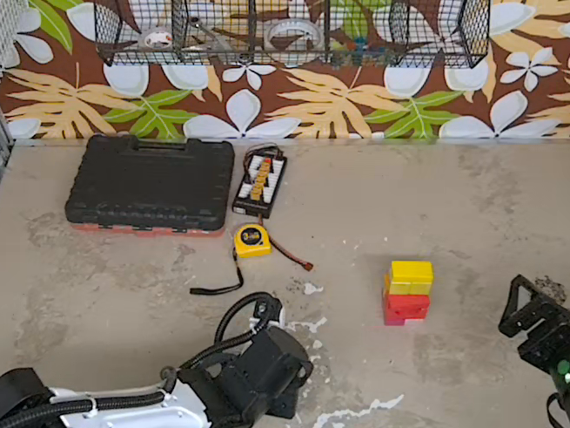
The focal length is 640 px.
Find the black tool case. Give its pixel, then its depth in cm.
(131, 185), 110.5 cm
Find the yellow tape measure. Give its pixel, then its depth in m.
(253, 241), 1.061 m
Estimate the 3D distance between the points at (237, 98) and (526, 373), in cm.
67.7
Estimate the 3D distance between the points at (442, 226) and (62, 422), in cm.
78.2
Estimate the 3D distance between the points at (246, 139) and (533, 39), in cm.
55.1
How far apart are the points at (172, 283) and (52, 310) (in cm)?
19.1
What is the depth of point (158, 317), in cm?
100.2
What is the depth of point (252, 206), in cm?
112.0
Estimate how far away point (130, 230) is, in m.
1.067
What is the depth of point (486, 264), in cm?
106.3
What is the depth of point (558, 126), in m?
1.244
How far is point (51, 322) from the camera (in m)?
0.990
